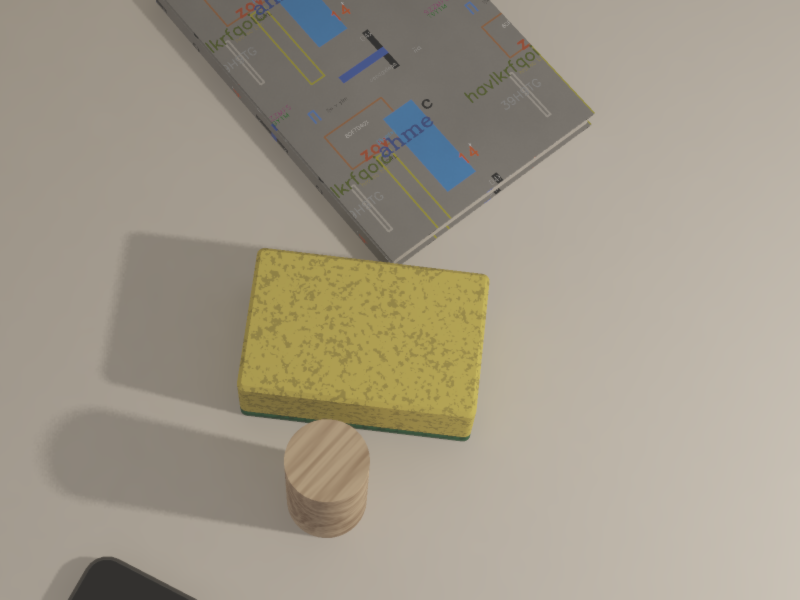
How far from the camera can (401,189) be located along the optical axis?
0.856 m

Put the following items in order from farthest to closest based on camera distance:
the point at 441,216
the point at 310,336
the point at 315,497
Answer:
the point at 441,216 > the point at 310,336 > the point at 315,497

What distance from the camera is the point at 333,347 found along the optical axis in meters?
0.798

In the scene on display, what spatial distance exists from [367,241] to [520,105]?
104 millimetres

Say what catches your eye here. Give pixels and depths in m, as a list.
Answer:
- cylinder (326, 478): 0.751 m

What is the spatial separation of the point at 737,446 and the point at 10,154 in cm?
37.8

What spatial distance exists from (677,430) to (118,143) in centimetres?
30.5

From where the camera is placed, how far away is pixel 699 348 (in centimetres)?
84.6

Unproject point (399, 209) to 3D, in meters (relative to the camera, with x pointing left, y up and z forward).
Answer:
(0.000, 0.043, 0.852)

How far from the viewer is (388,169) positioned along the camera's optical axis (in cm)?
86.0

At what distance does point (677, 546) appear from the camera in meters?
0.810

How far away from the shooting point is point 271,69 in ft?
2.879

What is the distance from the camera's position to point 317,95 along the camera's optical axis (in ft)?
2.865

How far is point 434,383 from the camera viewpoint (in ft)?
2.603

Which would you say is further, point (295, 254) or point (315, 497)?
point (295, 254)

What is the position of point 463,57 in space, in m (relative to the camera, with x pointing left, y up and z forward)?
(-0.032, 0.121, 0.884)

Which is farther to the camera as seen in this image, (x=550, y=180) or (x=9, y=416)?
(x=550, y=180)

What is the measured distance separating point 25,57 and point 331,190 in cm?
17.3
